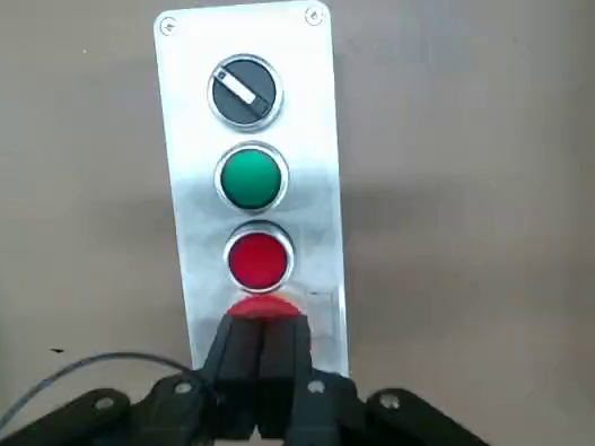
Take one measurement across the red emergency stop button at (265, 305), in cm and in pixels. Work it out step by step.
Actual size ≈ 2.3 cm
Opposite edges: (234, 305), (294, 305)
Apparent size = 294 - 234 = 60 px
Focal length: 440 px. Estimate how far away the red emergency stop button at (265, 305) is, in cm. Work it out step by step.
Depth = focal length × actual size / apparent size = 440 × 2.3 / 60 = 16.9 cm
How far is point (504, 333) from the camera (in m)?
0.263
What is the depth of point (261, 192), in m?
0.173
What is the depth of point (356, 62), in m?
0.238
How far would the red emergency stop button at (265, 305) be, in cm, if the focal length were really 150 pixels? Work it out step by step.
Depth = focal length × actual size / apparent size = 150 × 2.3 / 60 = 5.8 cm
